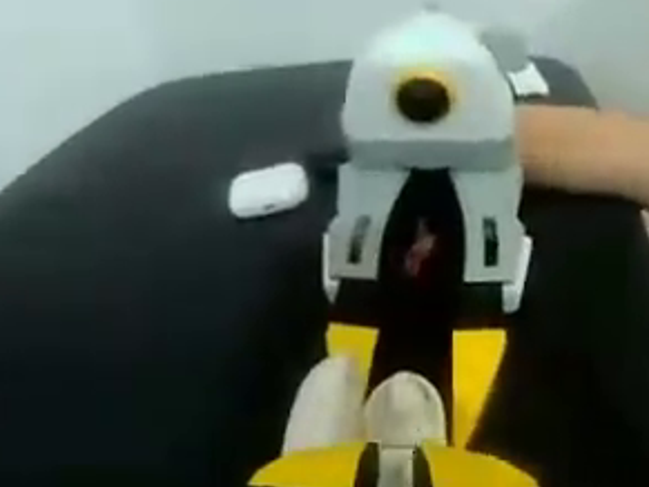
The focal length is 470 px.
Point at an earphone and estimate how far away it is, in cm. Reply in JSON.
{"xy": [407, 407], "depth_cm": 14.6}
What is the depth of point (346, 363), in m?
0.15
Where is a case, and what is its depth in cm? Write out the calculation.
Location: (268, 193)
Edges: (230, 200), (308, 181)
Size in pixels = √((308 - 230)² + (200 - 181)²) = 80 px
Physical size ≈ 5.8 cm
Distance from the camera = focal length × physical size / size in pixels = 470 × 5.8 / 80 = 34.1 cm
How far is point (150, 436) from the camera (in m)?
0.18
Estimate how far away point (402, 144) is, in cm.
21.2
